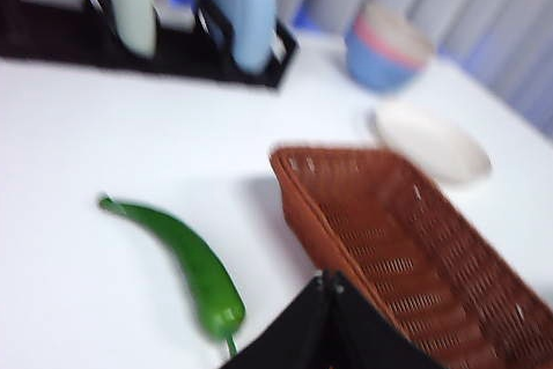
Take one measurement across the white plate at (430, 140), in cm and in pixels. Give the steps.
True size ≈ 19.2 cm
Edges: (378, 105), (482, 177)
Apparent size = √((482 - 378)² + (177 - 105)²) = 126 px
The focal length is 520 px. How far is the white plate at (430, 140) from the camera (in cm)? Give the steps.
Depth = focal length × true size / apparent size = 520 × 19.2 / 126 = 79.2 cm
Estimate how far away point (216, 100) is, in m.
0.645
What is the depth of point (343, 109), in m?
0.786
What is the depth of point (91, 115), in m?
0.517
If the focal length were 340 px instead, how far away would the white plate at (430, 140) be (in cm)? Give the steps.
Depth = focal length × true size / apparent size = 340 × 19.2 / 126 = 51.8 cm
